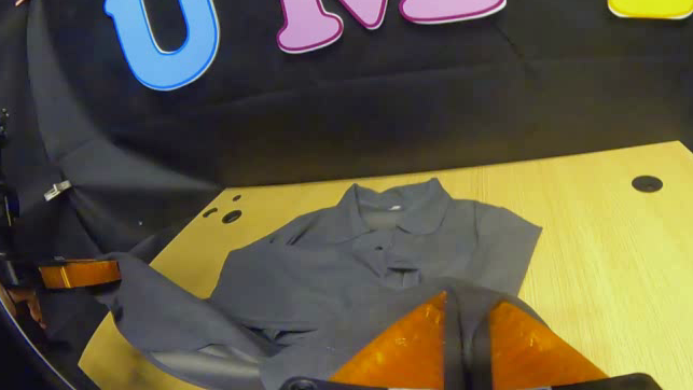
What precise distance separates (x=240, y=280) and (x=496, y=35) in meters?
0.574

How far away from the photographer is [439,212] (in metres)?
0.523

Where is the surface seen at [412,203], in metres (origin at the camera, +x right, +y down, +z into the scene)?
(0.108, 0.016, 0.569)

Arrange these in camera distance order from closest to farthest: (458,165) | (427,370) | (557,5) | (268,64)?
(427,370)
(557,5)
(268,64)
(458,165)

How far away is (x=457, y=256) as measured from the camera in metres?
0.427

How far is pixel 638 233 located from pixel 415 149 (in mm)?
414

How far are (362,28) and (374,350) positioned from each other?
484mm

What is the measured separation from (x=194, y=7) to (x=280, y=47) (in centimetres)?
20.6

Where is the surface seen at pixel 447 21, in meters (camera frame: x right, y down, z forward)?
(0.128, -0.275, 0.410)

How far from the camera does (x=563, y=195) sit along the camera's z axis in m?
0.458

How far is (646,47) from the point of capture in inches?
13.02

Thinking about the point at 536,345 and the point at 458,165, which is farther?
the point at 458,165

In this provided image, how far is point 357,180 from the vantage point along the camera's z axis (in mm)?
722

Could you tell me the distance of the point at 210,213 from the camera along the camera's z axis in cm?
82.2

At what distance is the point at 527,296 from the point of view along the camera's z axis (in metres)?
0.335

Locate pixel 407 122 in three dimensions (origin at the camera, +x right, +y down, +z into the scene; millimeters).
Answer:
(103, -141, 576)

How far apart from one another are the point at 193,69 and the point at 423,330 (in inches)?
25.09

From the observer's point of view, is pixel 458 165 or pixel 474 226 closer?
pixel 474 226

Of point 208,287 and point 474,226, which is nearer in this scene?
point 474,226

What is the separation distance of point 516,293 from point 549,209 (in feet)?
0.634

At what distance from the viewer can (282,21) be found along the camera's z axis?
18.98 inches

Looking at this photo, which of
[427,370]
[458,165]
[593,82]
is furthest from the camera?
[458,165]

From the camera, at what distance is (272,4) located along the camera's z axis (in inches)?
18.36
